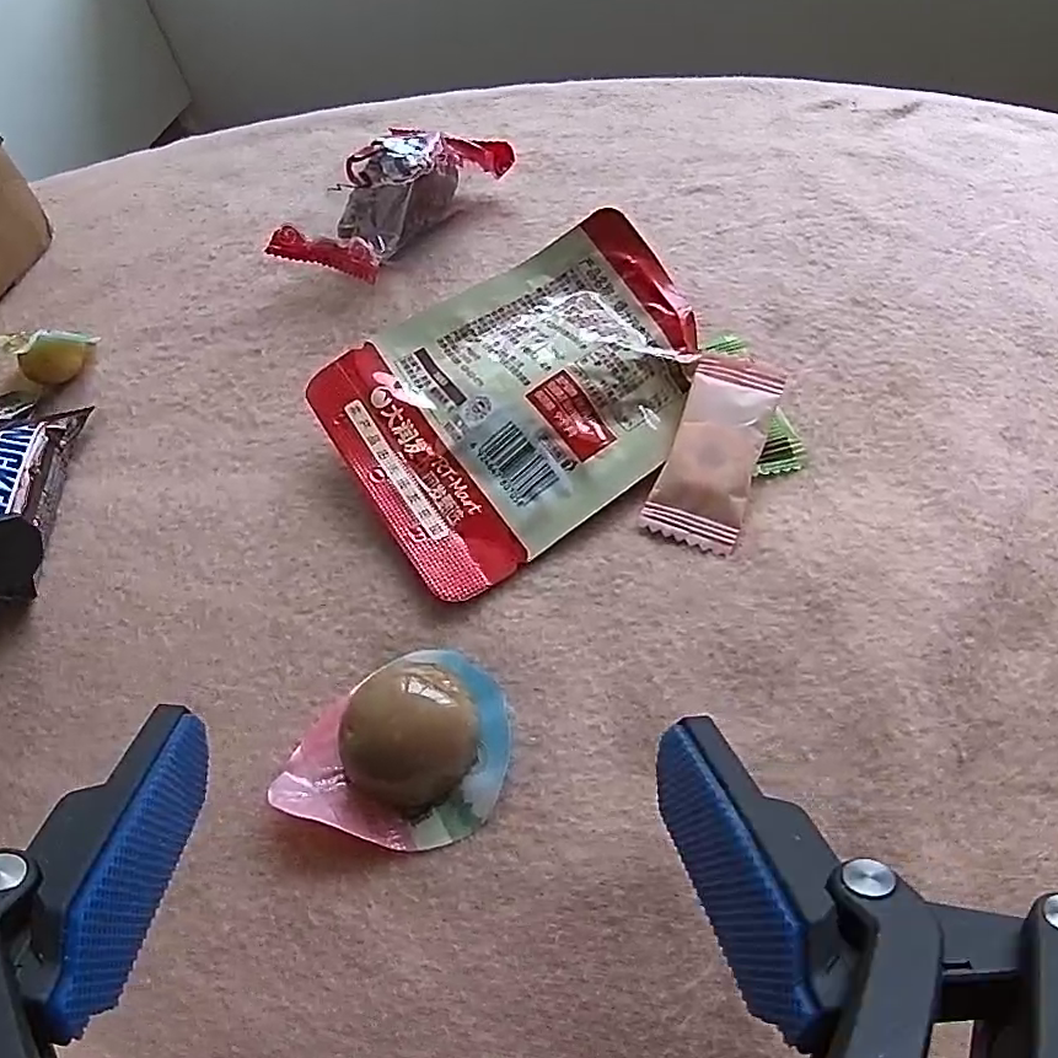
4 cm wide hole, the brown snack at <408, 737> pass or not Yes.
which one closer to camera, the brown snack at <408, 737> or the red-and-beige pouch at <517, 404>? The brown snack.
